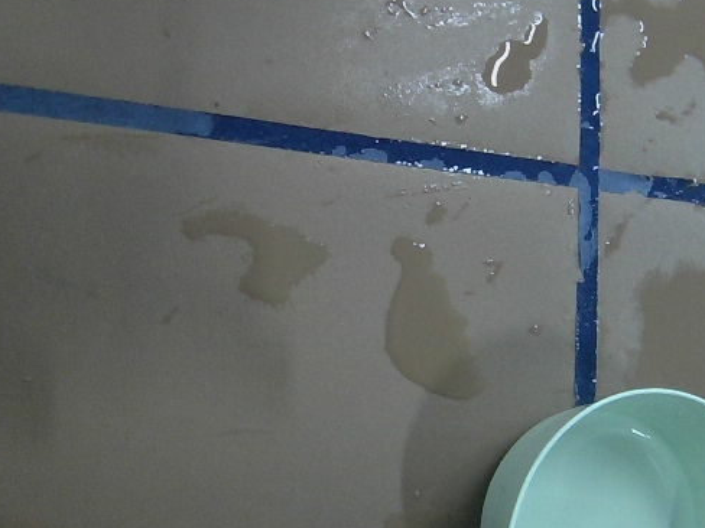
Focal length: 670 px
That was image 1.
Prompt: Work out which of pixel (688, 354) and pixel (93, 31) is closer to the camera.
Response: pixel (93, 31)

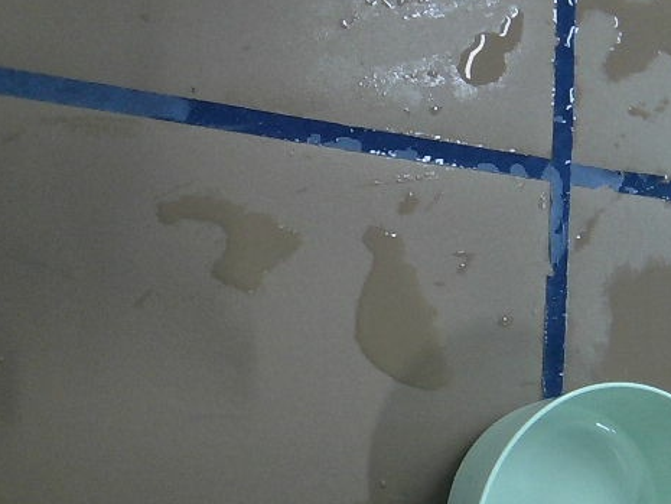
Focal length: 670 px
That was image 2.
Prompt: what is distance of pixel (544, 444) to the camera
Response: 26.8 cm

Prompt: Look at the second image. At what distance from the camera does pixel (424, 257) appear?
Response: 27.2 cm

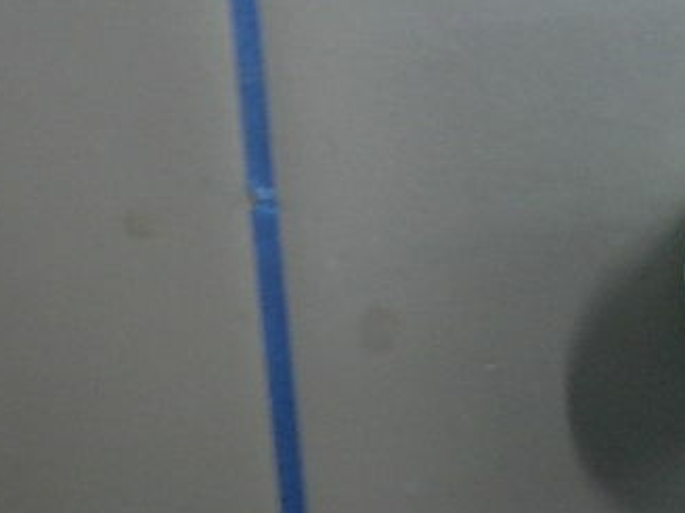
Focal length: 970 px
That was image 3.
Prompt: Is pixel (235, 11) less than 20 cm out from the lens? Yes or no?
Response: no

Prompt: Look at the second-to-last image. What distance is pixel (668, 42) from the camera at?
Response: 31.7 cm

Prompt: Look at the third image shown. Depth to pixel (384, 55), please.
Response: 33.9 cm

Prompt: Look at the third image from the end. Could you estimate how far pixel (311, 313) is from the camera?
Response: 25.4 cm

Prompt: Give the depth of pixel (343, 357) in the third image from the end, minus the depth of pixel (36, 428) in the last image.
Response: -8.6 cm

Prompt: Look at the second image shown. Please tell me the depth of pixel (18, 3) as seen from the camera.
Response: 23.9 cm

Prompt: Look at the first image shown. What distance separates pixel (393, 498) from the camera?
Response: 25.3 cm

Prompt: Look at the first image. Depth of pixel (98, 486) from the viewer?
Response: 22.9 cm

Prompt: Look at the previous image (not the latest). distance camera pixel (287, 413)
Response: 25.0 cm

